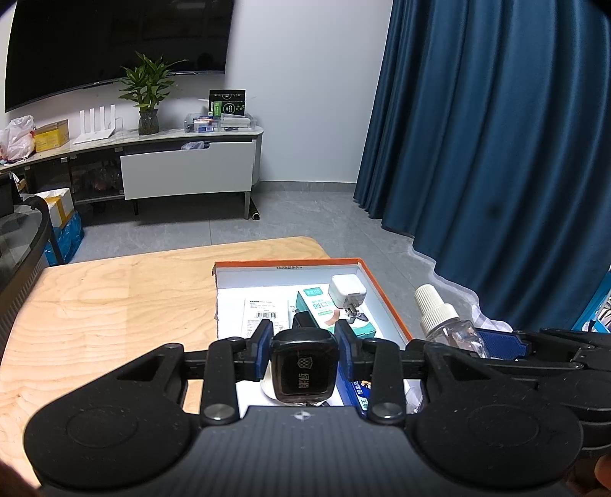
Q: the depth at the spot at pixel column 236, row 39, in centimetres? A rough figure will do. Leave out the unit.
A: 116
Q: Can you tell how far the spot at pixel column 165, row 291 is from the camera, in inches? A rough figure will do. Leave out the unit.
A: 16
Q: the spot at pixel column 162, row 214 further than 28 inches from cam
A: Yes.
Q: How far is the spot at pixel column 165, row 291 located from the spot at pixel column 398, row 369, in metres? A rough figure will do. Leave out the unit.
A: 0.41
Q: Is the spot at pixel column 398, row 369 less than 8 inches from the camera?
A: Yes.
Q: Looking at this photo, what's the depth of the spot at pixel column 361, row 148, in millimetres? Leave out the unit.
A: 1797
